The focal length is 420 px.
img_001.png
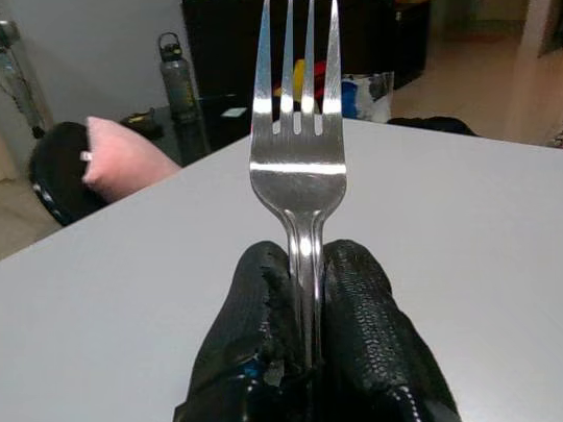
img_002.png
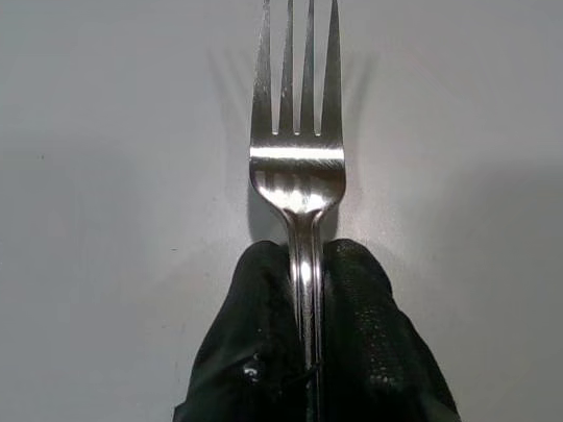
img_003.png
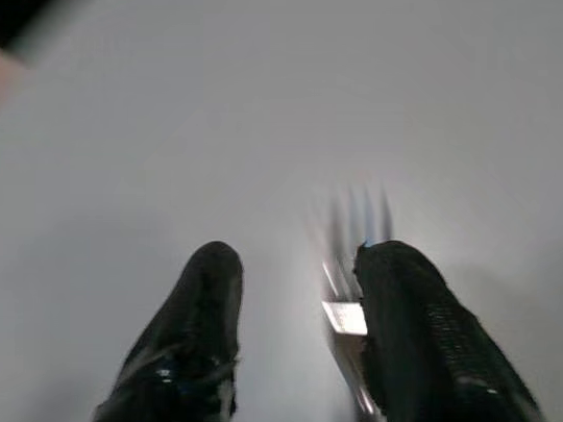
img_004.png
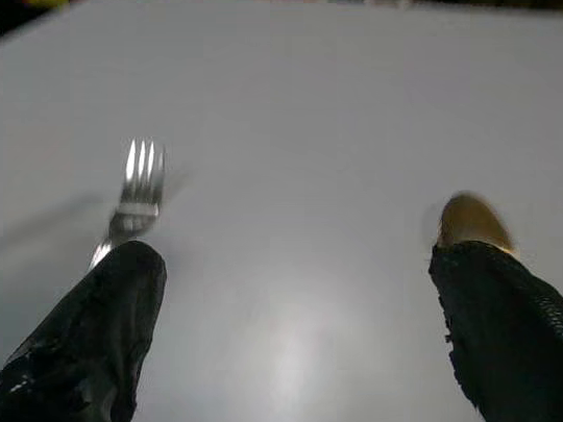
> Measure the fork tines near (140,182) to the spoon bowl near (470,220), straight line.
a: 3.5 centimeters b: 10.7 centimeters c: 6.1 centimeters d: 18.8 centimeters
d
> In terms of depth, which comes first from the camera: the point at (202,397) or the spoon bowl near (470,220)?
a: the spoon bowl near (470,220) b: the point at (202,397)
b
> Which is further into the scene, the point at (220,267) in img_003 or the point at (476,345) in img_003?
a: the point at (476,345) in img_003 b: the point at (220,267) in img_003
b
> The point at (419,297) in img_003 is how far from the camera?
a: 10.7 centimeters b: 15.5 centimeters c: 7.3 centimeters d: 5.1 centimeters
c
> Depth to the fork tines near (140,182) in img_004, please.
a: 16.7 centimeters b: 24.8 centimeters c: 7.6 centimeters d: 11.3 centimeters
b
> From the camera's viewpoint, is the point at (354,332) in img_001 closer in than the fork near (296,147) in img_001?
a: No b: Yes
b
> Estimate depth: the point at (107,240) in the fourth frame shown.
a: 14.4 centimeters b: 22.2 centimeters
b
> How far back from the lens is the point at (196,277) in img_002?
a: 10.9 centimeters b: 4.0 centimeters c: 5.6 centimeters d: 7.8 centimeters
a
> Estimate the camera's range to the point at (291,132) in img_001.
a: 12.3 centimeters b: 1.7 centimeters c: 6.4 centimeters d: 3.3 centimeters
a
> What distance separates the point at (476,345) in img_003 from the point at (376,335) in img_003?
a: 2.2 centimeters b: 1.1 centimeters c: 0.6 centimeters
a
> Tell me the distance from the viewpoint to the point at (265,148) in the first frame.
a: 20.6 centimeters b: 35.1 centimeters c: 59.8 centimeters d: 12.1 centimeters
d
